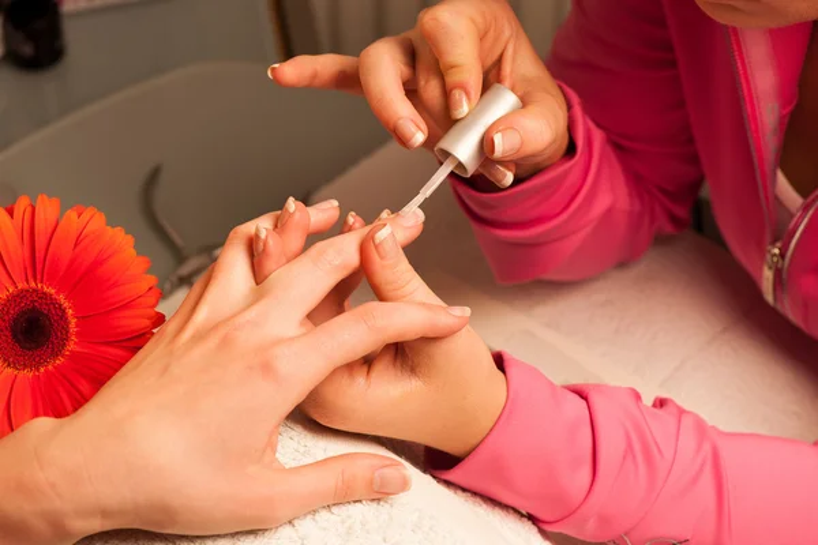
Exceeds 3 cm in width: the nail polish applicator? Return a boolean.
false
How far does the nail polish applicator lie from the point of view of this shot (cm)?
47.4
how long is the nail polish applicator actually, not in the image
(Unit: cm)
6.3
